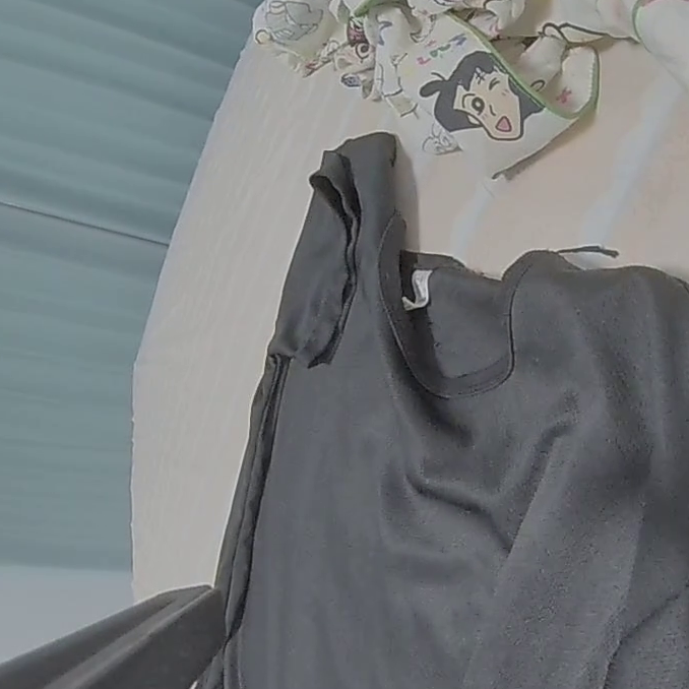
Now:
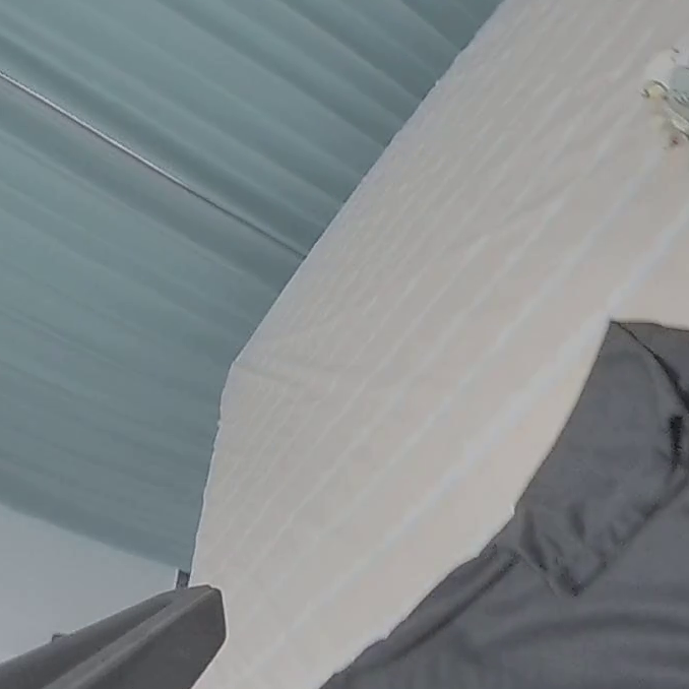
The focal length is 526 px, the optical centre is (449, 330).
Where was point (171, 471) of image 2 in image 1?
[118, 483]
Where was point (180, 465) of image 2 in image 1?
[125, 476]
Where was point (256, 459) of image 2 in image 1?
[150, 437]
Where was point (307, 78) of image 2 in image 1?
[131, 81]
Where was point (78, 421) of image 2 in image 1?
[19, 461]
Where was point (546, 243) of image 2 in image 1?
[279, 179]
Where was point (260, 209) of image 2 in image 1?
[123, 215]
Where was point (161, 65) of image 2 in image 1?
out of view
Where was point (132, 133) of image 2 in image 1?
out of view
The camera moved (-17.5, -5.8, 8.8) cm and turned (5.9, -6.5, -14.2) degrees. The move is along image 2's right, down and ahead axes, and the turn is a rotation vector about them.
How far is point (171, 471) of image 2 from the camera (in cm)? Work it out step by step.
Same point in image 1: (118, 483)
Lens distortion: too large to triangulate
Estimated depth ≈ 194.5 cm
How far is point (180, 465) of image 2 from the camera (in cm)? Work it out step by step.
Same point in image 1: (125, 476)
Lens distortion: too large to triangulate
Estimated depth ≈ 194.4 cm
